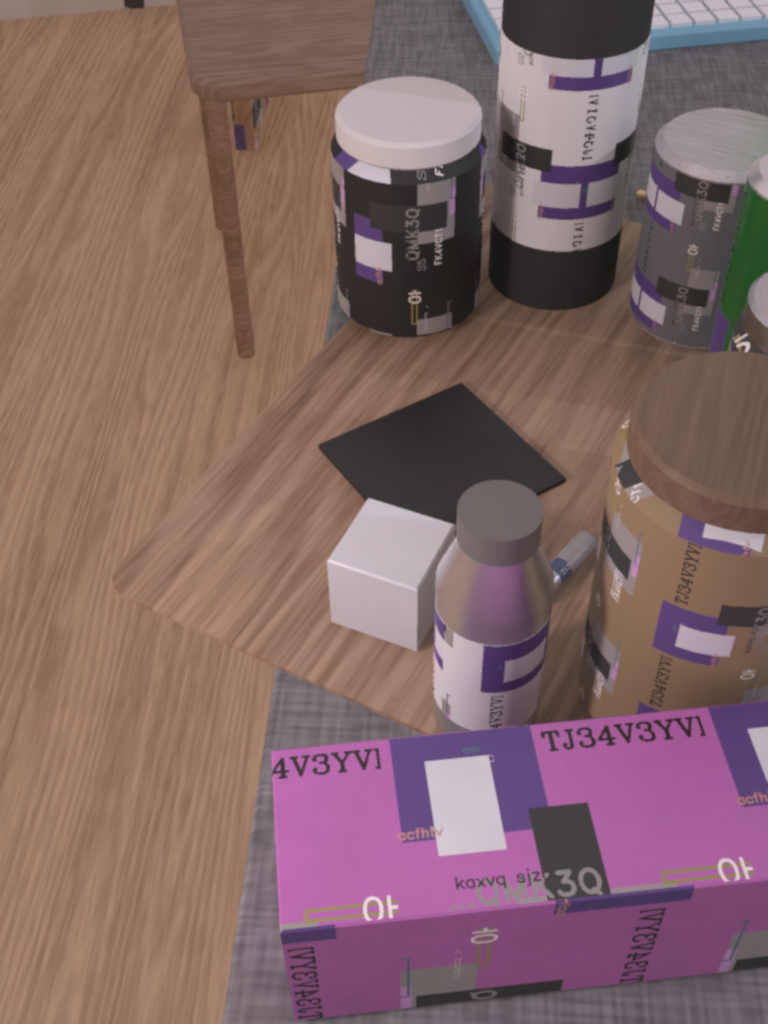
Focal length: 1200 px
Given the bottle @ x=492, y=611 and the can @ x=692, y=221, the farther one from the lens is the can.
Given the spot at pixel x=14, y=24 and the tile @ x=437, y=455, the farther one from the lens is the spot at pixel x=14, y=24.
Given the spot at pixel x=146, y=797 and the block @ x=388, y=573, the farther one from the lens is the spot at pixel x=146, y=797.
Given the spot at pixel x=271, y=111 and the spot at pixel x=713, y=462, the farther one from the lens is the spot at pixel x=271, y=111.
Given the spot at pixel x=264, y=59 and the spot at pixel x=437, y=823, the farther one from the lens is the spot at pixel x=264, y=59.
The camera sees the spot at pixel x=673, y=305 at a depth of 25.5 in.
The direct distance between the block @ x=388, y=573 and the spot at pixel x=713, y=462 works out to 6.3 in.
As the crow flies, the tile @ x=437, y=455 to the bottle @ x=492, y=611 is 7.6 in.
